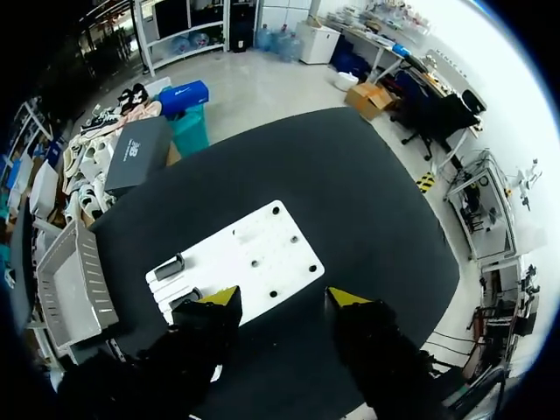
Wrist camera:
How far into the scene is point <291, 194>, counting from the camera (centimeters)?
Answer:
Seen from the camera, point <291, 194> lies at a depth of 36.0 centimeters.
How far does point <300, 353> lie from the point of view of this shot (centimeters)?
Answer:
Point <300, 353> lies at roughly 27.0 centimeters from the camera.
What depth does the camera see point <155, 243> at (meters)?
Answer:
The estimated depth of point <155, 243> from the camera is 0.291 meters.
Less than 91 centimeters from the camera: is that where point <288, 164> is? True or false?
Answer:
True
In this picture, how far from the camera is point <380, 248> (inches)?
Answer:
The camera sees point <380, 248> at a depth of 13.9 inches.
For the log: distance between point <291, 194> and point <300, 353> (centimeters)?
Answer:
Between point <291, 194> and point <300, 353>, the distance is 30.5 centimeters.
